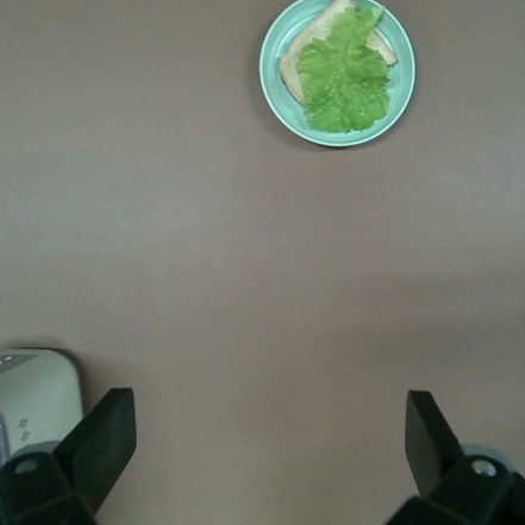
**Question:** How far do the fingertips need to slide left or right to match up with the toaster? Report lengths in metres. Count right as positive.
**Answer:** -0.277

